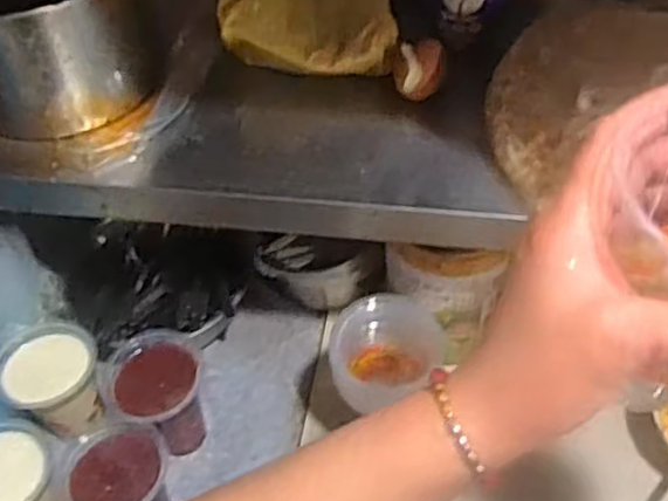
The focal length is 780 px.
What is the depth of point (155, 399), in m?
0.704
